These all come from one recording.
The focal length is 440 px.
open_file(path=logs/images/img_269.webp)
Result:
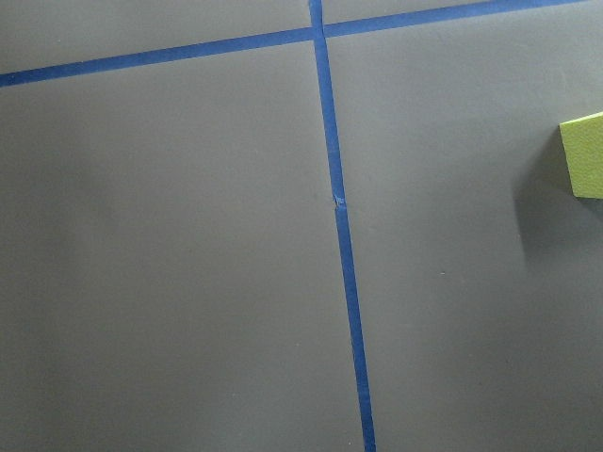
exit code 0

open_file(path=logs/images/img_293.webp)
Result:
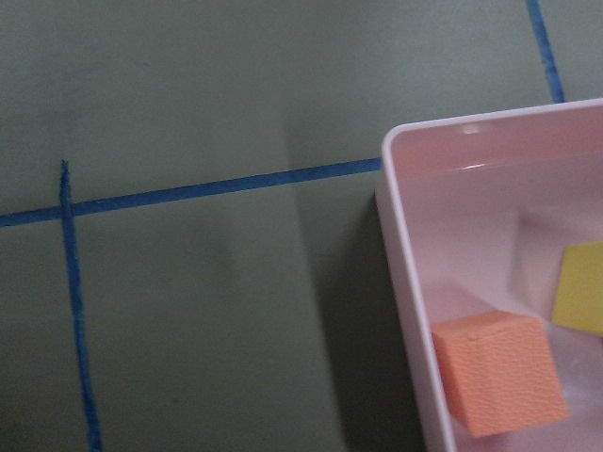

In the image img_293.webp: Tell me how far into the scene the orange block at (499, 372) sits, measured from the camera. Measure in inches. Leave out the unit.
10.6

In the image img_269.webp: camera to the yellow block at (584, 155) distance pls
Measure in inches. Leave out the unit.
12.7

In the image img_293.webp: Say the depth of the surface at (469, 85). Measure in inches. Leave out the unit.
13.9

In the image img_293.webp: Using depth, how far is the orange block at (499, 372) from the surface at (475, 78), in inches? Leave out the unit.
8.9

